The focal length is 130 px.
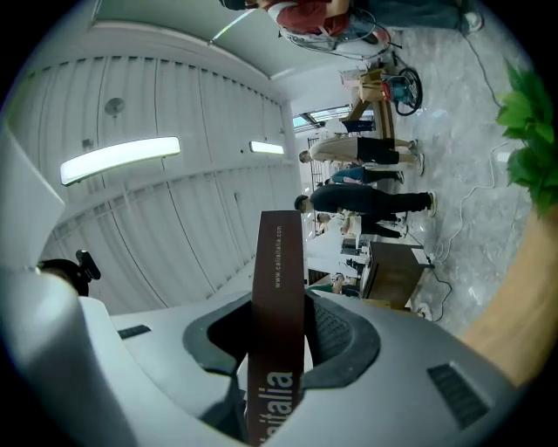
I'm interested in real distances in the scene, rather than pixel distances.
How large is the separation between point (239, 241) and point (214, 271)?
742mm

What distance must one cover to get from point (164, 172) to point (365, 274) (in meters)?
2.74

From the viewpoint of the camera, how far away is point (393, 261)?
3.854 feet

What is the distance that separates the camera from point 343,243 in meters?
5.40

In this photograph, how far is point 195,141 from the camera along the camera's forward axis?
1.54 metres

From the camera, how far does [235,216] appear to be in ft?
7.78

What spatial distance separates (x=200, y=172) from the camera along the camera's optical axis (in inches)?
61.38

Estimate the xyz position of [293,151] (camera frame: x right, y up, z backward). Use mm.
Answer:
(401, 2315, -3822)

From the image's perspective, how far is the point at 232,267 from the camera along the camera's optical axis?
235.8 centimetres

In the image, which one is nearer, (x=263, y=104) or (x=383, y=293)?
(x=383, y=293)

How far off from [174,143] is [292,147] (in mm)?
3497

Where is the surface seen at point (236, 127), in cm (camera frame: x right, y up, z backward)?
(-84.7, 187.5, -213.9)

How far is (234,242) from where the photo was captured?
236.9cm

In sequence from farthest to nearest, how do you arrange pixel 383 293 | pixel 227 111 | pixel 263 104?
pixel 263 104
pixel 227 111
pixel 383 293

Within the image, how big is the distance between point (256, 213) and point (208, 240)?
124.3 centimetres

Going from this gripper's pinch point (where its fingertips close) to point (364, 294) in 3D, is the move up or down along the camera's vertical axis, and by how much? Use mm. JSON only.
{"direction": "down", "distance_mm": 857}

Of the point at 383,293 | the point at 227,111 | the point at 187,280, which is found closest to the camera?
the point at 383,293

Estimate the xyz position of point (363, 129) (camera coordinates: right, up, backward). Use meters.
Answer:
(2.477, 2.866, -3.064)

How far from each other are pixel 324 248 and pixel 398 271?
431.9 centimetres

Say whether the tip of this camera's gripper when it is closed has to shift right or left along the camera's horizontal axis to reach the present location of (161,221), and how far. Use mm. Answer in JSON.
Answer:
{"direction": "left", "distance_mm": 1455}

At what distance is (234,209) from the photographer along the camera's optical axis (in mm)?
2340

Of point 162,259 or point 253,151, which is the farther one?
point 253,151

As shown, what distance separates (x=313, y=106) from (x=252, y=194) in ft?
13.67

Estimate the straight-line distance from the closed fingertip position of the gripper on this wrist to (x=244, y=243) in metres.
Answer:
2.64

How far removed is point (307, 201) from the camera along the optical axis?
1840 millimetres

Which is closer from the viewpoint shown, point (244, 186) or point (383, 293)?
point (383, 293)

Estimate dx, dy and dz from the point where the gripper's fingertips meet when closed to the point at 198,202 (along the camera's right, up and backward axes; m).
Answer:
(-1.185, 0.386, -1.611)
